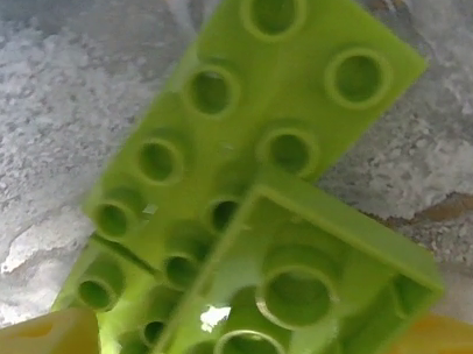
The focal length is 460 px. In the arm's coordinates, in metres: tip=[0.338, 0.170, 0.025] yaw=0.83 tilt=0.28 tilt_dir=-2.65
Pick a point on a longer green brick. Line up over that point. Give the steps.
Longer green brick: at (242, 129)
Spot straight below the gripper: (225, 325)
Error right in the picture ≈ 0.005 m
Error up in the picture ≈ 0.042 m
Picture right, in the arm's axes = (cos(yaw), sin(yaw)) = (cos(0.83), sin(0.83)) = (0.675, 0.738)
Picture up, in the arm's axes = (-sin(yaw), cos(yaw)) = (-0.738, 0.675)
Move = error right × picture right + error up × picture up = 0.005 × (0.675, 0.738) + 0.042 × (-0.738, 0.675) = (-0.028, 0.032) m
Target = tip + move = (0.338, 0.170) + (-0.028, 0.032) = (0.310, 0.202) m
Distance to move = √((-0.028)² + 0.032²) = 0.043 m
Already lined up (within 0.02 m)? 0.043 ≥ 0.02, so no
